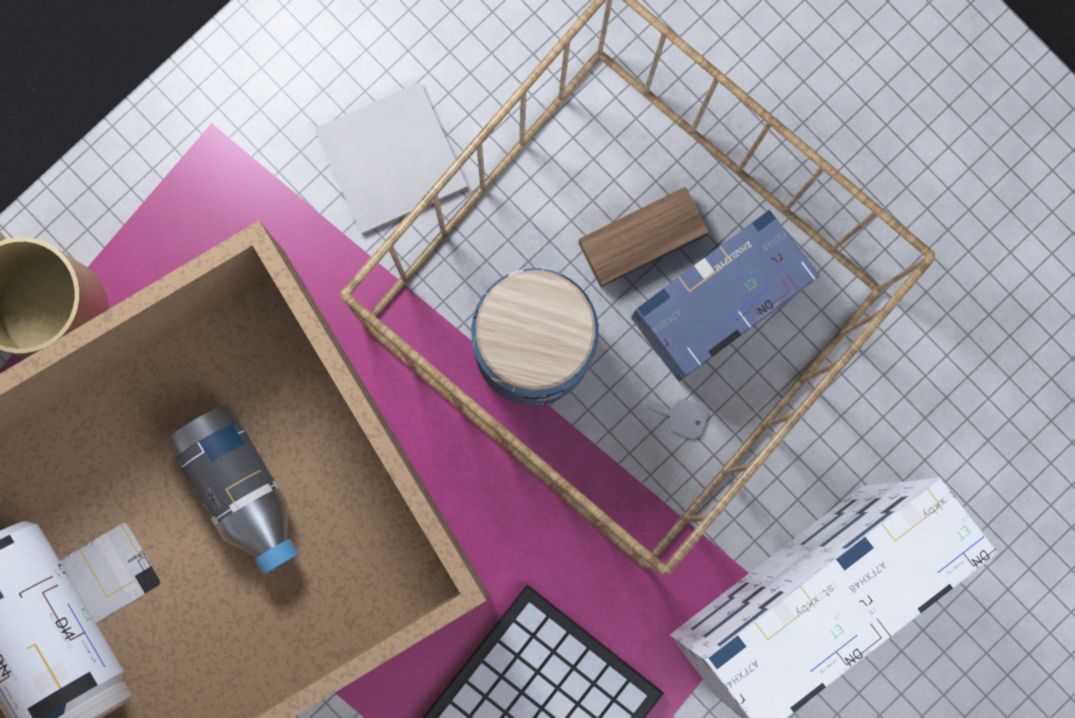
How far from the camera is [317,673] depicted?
1.620m

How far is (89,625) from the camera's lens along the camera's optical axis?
1.565 metres

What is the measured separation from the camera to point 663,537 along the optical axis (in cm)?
162.8

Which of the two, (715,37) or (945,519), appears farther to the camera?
(715,37)

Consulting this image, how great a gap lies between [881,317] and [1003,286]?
25.7 cm

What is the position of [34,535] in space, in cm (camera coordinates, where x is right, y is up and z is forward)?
(-36.3, -12.7, 156.7)

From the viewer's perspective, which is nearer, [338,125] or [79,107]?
[338,125]

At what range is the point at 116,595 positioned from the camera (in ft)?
5.321

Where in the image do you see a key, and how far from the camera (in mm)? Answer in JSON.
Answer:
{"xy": [684, 417], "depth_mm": 1637}

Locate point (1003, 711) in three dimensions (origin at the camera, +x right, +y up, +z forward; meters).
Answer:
(0.349, -0.264, 1.628)

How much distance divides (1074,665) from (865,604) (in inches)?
14.49

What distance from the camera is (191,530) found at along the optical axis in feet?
5.338

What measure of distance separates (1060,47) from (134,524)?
1162 millimetres

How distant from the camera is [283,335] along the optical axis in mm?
1639

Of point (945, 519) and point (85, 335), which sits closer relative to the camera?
point (945, 519)

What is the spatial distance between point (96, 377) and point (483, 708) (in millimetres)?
378

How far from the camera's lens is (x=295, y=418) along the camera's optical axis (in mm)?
1634

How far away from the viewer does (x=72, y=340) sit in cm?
146.9

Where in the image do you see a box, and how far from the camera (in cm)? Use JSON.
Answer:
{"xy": [833, 596], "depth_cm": 133.4}
